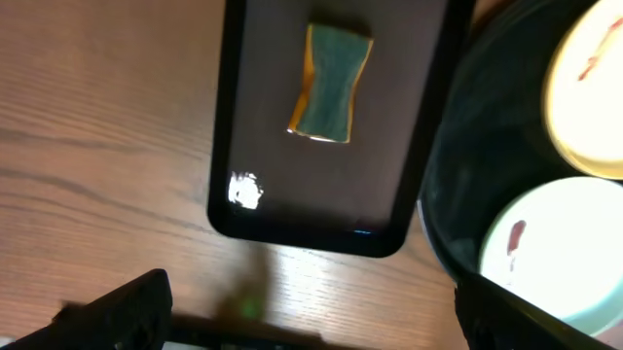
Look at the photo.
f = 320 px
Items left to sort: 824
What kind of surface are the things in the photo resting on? They are resting on a brown wooden surface with visible grain.
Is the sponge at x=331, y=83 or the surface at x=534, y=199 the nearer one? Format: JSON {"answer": "sponge at x=331, y=83"}
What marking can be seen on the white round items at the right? Each has a small reddish-brown mark on its pale surface.
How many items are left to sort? There are 824 items left to sort.
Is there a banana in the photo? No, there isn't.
